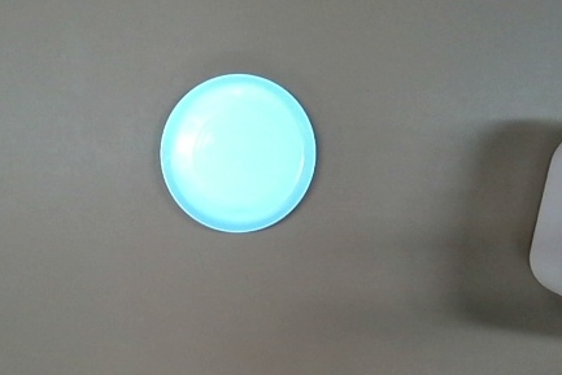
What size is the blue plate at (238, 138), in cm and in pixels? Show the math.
Physical size ~ 18.5 cm
Opposite edges: (238, 74), (238, 231)
Size in the image = 231 - 74 = 157 px
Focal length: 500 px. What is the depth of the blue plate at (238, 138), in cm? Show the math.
Distance = focal length * physical size / size in the image = 500 * 18.5 / 157 = 58.9 cm
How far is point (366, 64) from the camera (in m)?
0.590
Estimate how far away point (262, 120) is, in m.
0.601
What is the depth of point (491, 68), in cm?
58.3
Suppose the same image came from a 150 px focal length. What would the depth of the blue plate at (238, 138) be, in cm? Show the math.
Distance = focal length * physical size / size in the image = 150 * 18.5 / 157 = 17.7 cm
